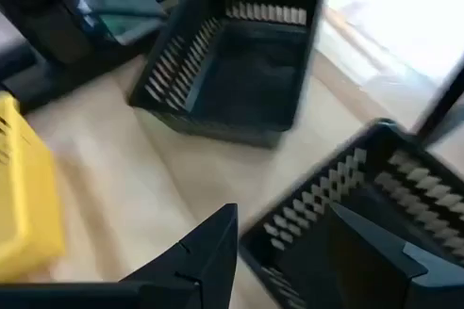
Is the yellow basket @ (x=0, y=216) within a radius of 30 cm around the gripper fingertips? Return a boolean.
True

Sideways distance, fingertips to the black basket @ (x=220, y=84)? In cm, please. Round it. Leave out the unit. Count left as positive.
+4

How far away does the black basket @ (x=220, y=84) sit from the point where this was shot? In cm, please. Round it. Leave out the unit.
27

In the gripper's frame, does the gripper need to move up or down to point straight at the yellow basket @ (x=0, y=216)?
down

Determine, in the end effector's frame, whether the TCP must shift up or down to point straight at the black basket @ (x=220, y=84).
up

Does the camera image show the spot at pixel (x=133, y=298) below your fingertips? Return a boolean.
True

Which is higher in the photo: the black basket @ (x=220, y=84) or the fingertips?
The black basket @ (x=220, y=84)

